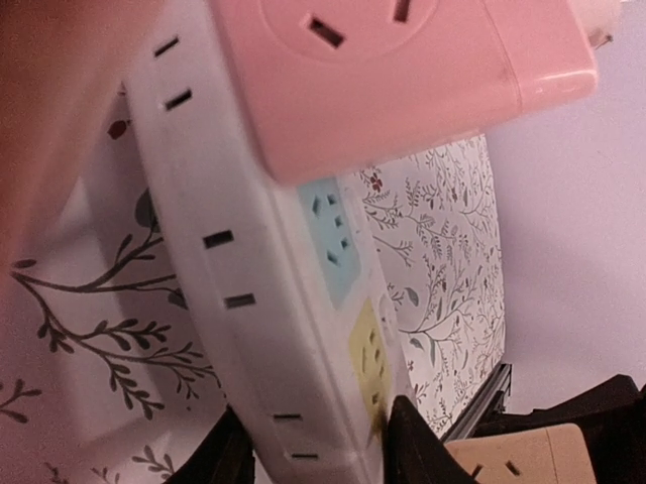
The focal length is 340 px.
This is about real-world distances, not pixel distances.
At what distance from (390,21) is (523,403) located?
73.9 cm

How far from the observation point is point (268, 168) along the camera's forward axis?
2.56 inches

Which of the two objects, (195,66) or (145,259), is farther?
(145,259)

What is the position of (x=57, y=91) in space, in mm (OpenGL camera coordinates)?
(-87, 49, -85)

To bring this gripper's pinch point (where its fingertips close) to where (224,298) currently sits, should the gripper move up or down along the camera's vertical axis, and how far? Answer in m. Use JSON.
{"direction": "up", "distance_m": 0.040}

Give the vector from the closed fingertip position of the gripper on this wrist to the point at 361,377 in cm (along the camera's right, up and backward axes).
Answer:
(1.0, 1.7, 1.0)

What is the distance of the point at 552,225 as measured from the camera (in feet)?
1.80

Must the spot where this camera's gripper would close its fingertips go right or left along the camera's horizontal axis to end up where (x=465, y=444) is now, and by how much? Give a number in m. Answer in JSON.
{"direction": "right", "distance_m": 0.056}

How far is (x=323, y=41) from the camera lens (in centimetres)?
5.7

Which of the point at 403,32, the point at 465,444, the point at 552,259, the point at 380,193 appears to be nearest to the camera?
the point at 403,32

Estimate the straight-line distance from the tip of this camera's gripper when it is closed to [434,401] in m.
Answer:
0.24

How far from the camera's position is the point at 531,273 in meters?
0.57

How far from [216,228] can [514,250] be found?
26.16 inches

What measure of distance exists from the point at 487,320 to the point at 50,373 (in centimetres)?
49.9

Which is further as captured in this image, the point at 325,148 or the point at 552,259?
the point at 552,259

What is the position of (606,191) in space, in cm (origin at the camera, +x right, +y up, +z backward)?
(53.0, 8.6, -48.1)

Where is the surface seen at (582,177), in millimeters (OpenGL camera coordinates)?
(496, 112, -512)

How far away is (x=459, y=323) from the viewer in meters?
0.35

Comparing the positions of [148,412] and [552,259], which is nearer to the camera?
[148,412]

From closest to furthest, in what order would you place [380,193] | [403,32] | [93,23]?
[403,32] < [93,23] < [380,193]

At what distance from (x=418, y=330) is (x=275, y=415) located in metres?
0.21

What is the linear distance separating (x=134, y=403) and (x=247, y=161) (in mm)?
94

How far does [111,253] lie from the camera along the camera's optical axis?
10.0cm

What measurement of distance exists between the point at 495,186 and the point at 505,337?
0.30 meters

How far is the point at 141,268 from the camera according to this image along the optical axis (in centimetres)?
10.8

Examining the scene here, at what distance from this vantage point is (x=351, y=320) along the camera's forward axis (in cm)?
8.7

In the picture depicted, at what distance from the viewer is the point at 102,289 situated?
9.6cm
